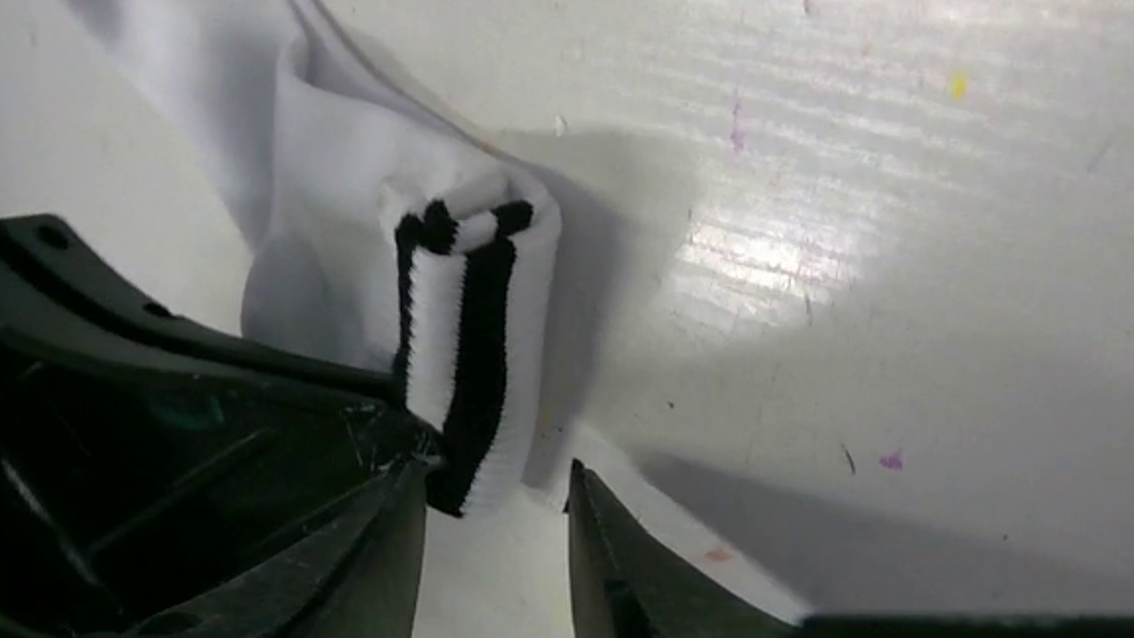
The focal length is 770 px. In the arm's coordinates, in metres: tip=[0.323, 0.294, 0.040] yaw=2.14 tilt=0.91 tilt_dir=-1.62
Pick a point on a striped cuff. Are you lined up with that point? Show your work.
Striped cuff: pixel (467, 344)
Where the gripper would land if lowered straight down: (585, 442)
Offset right in the image ≈ -0.005 m
Offset up in the image ≈ 0.028 m
Image right, in the arm's axes = (cos(yaw), sin(yaw)) = (cos(2.14), sin(2.14)) = (-0.539, 0.842)
Image up, in the arm's axes = (-sin(yaw), cos(yaw)) = (-0.842, -0.539)
Move = offset right · image right + offset up · image up = -0.005 · (-0.539, 0.842) + 0.028 · (-0.842, -0.539) = (-0.021, -0.019) m
Target = tip + move = (0.323, 0.294) + (-0.021, -0.019) = (0.302, 0.275) m
Length of the move = √((-0.021)² + (-0.019)²) = 0.028 m
Lined up (within 0.02 m)? 0.028 ≥ 0.02, so no
